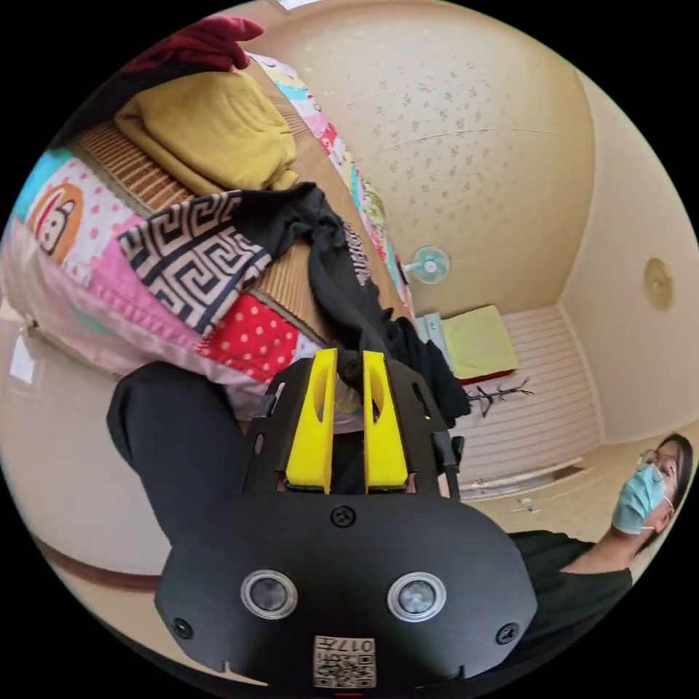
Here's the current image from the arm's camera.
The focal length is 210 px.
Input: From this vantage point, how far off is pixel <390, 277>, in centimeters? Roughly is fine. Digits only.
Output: 131
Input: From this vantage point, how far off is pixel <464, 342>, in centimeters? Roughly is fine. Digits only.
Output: 273
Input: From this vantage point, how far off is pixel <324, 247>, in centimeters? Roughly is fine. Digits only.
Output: 38
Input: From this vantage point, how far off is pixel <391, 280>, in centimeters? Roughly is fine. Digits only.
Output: 131
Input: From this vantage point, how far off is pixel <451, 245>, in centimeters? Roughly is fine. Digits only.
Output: 195
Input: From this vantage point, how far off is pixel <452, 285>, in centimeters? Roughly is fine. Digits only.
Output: 249
